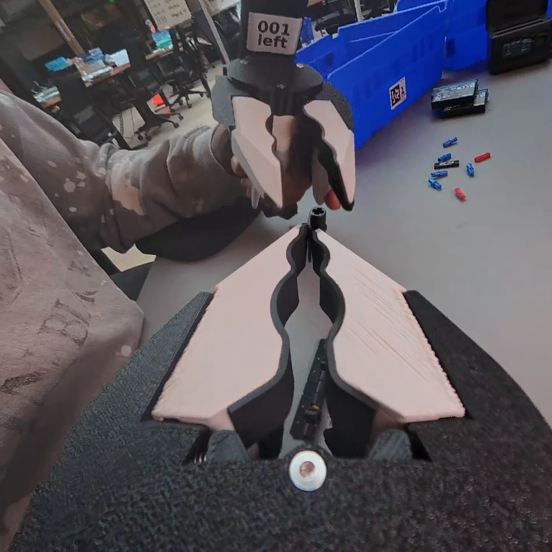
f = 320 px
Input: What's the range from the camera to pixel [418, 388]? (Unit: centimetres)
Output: 6.7
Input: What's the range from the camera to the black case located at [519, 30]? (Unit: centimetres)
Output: 38.2
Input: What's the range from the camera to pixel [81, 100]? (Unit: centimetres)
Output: 319.0
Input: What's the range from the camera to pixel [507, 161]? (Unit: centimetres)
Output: 28.2
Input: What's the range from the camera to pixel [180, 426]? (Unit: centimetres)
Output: 6.6
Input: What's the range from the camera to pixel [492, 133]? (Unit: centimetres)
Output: 32.3
